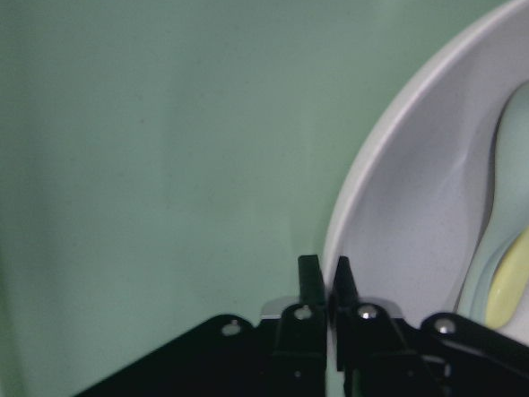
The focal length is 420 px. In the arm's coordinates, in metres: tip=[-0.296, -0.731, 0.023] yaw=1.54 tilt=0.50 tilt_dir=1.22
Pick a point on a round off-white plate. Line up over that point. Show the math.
Round off-white plate: at (409, 218)
Spot straight below the gripper: (299, 257)
Offset right in the image ≈ 0.042 m
Offset up in the image ≈ 0.015 m
Image right, in the arm's axes = (cos(yaw), sin(yaw)) = (cos(1.54), sin(1.54)) = (0.031, 1.000)
Image up, in the arm's axes = (-sin(yaw), cos(yaw)) = (-1.000, 0.031)
Move = offset right × image right + offset up × image up = 0.042 × (0.031, 1.000) + 0.015 × (-1.000, 0.031) = (-0.014, 0.042) m
New position = tip + move = (-0.296, -0.731) + (-0.014, 0.042) = (-0.310, -0.689) m
Length of the move = √((-0.014)² + 0.042²) = 0.044 m
Lined up before the move (within 0.02 m)? 0.044 ≥ 0.02, so no
